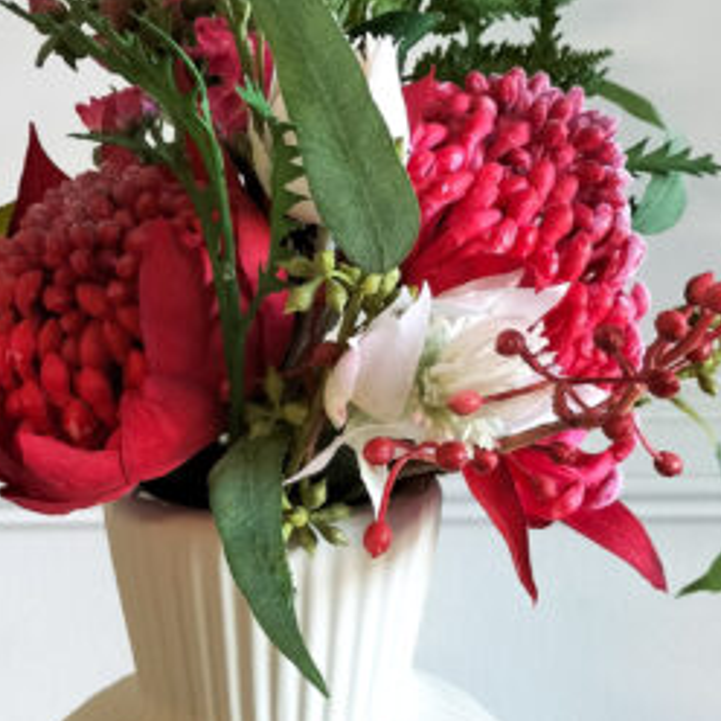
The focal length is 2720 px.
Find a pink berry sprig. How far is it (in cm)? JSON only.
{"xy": [667, 341], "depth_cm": 77.8}
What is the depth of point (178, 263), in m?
0.798
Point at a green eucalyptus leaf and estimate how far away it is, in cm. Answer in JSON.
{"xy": [318, 85], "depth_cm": 74.4}
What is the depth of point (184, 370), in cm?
80.2
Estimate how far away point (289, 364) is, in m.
0.837
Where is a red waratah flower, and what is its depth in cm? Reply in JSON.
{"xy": [550, 234], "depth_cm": 79.5}
